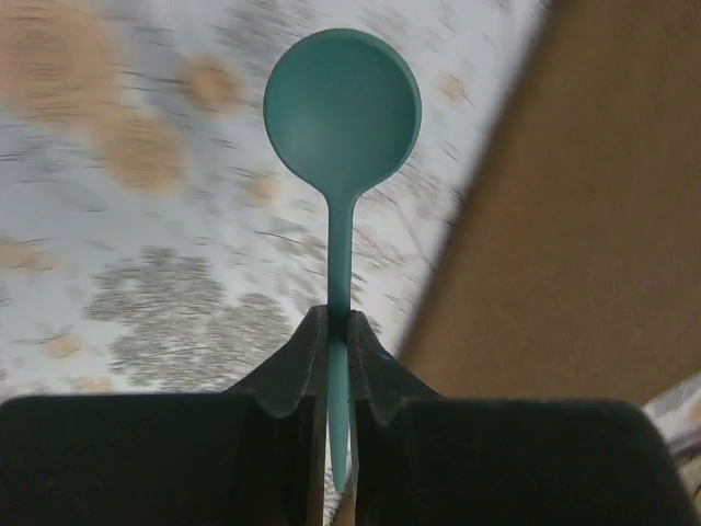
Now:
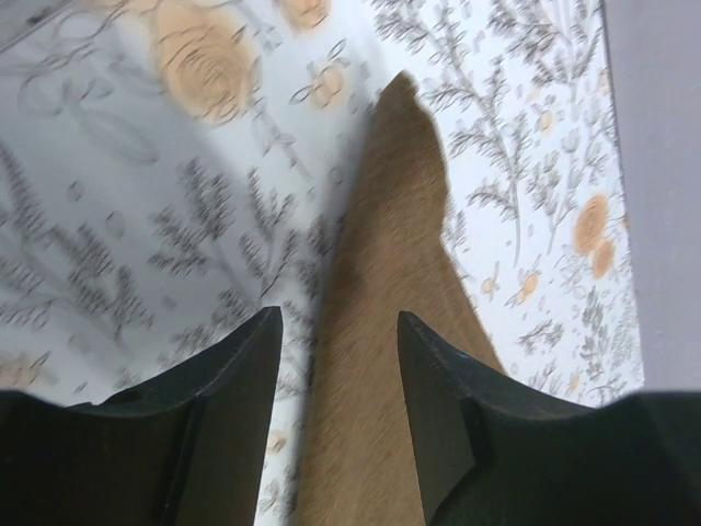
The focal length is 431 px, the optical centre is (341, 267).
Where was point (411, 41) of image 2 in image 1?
out of view
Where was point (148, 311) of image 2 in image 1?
out of view
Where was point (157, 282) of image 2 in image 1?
out of view
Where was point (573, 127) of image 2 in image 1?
out of view
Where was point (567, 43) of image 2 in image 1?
out of view
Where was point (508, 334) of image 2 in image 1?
out of view
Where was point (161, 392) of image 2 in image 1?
on the gripper
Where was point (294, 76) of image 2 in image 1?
out of view
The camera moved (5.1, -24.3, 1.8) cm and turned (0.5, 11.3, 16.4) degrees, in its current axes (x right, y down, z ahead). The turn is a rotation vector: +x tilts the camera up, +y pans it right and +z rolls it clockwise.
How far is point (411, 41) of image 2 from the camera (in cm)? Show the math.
Same point in image 1: out of view, so can't triangulate
Estimated depth ≈ 15.7 cm
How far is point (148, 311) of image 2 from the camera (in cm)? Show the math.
Same point in image 1: out of view, so can't triangulate
Estimated depth ≈ 13.3 cm
